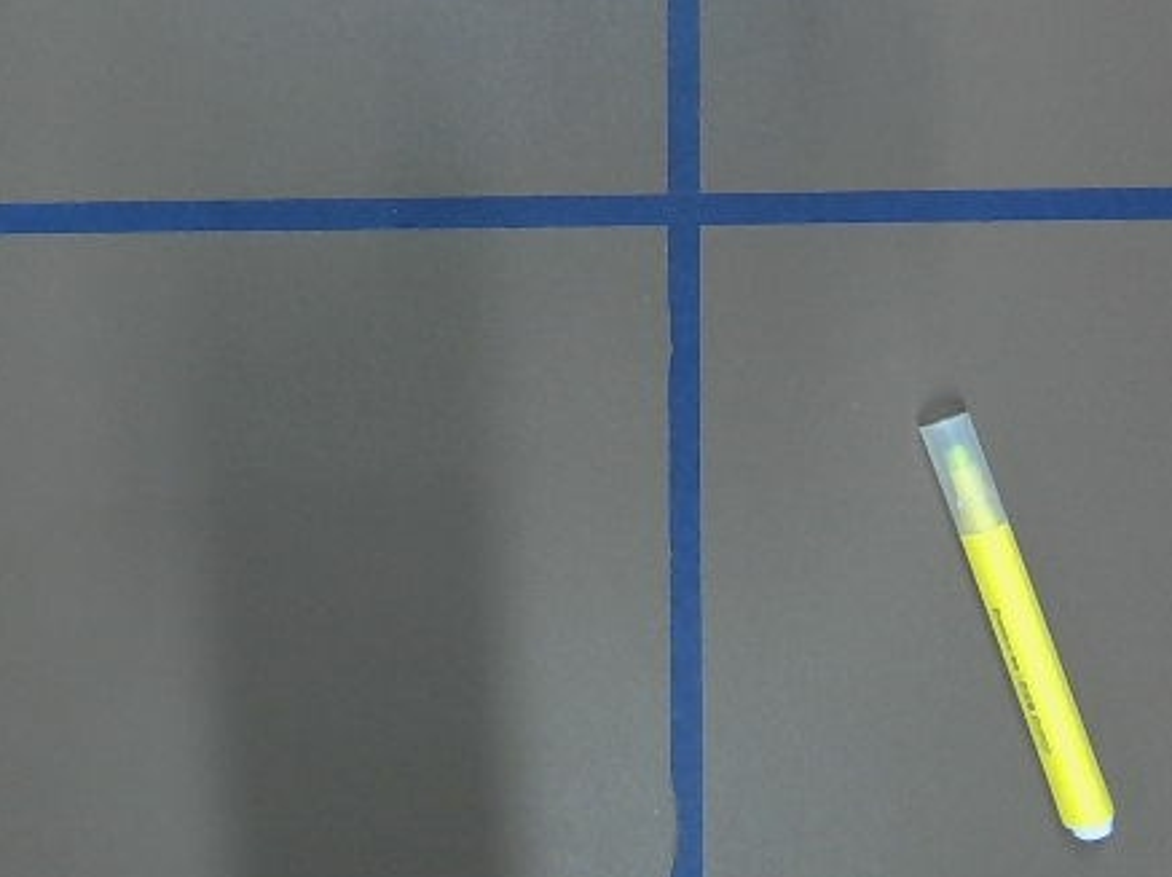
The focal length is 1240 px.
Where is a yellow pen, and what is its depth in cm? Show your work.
Pixel: (956, 454)
Edges: (944, 418), (1097, 839)
Apparent size = sqrt((1097 - 944)^2 + (839 - 418)^2) = 448 px
Actual size ≈ 13.5 cm
Depth = focal length * actual size / apparent size = 1240 * 13.5 / 448 = 37.4 cm
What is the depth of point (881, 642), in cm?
38.9
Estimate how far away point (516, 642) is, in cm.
39.3
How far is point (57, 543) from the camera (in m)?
0.399
